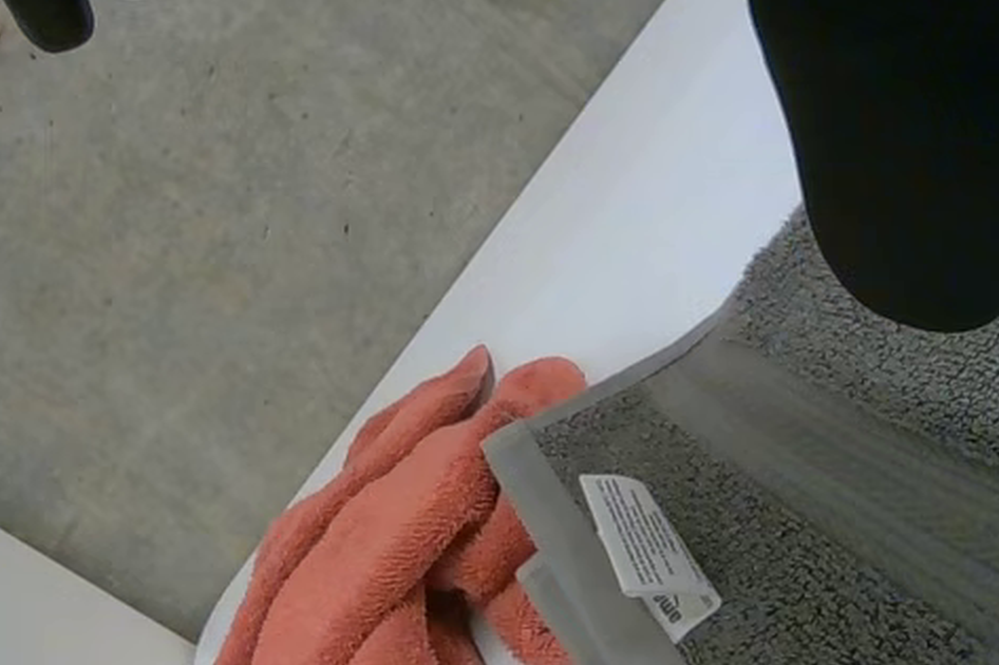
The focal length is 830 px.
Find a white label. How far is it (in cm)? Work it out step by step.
Pixel: (647, 554)
Opposite edges: (592, 476), (694, 629)
Size in the image = √((694 − 592)² + (629 − 476)²) = 184 px
True size ≈ 5.5 cm
Depth = focal length × true size ÷ size in the image = 830 × 5.5 ÷ 184 = 24.8 cm
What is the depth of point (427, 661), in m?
0.28
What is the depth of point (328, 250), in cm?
68.1
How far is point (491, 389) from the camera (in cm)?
47.2
